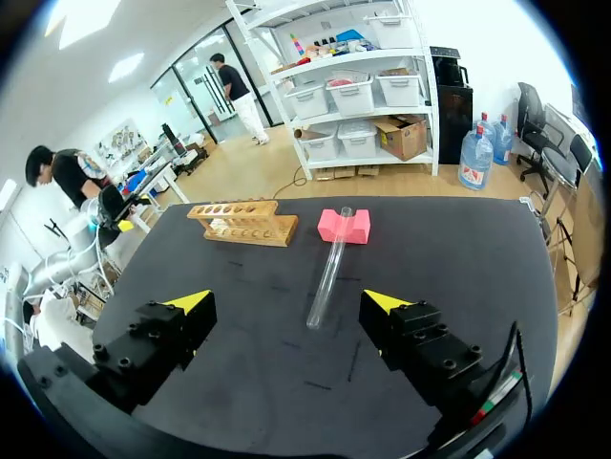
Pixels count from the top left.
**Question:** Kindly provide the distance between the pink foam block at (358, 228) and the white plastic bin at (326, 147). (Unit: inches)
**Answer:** 56.0 in.

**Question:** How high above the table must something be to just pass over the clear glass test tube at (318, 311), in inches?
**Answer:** 1.4 in.

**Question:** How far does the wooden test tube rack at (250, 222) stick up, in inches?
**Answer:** 3.4 in.

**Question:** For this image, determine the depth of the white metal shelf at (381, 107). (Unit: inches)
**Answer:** 43.4 in.

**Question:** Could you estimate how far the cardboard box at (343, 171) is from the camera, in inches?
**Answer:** 66.6 in.

